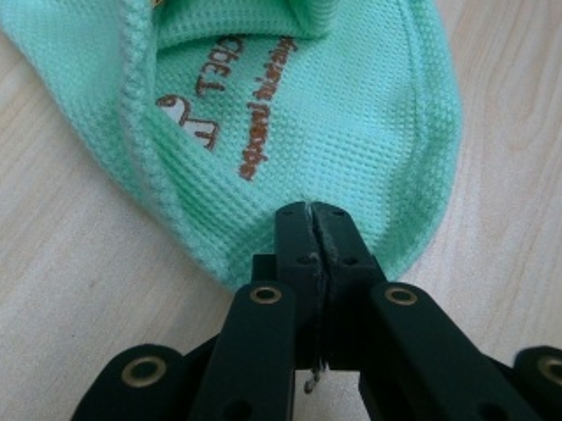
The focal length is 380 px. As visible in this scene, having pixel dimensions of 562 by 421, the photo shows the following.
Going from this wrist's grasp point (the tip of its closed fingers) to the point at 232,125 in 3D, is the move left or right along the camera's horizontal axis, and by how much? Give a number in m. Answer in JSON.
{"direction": "left", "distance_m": 0.023}

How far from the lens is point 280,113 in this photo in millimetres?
121

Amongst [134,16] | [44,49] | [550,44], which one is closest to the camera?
[134,16]

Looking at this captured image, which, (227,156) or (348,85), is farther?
(348,85)

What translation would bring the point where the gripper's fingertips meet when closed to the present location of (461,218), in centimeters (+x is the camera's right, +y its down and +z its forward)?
(5.2, -0.5, 1.4)

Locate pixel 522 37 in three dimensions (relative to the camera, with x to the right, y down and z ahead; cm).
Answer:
(10.0, -7.2, 15.8)

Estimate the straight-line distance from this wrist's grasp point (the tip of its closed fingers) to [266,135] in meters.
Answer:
0.034

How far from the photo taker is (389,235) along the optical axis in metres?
0.116

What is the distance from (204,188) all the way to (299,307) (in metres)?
0.038

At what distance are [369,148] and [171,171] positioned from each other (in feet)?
0.191

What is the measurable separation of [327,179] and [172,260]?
4.9 centimetres

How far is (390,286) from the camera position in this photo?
2.86 inches

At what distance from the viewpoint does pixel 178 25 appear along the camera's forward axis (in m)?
0.113

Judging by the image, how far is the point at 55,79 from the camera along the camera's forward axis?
116mm

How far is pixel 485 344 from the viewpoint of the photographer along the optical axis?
0.116m

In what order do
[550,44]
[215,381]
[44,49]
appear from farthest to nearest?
[550,44] → [44,49] → [215,381]

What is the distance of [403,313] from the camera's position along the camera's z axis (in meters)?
0.065

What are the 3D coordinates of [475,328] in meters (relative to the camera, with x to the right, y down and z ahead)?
(0.059, 0.036, 0.117)

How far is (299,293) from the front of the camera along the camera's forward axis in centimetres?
7.6

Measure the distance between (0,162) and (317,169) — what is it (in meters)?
0.092

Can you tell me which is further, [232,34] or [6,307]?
[232,34]

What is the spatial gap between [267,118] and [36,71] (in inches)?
2.99

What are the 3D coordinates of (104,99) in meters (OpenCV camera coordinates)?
(-0.045, -0.028, 0.096)

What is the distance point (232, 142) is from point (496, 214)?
92 millimetres

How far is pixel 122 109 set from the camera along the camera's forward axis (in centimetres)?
9.1

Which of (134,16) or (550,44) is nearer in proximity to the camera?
(134,16)

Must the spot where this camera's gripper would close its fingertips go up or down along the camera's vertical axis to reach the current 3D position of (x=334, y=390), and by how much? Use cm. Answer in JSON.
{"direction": "down", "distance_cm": 3.8}
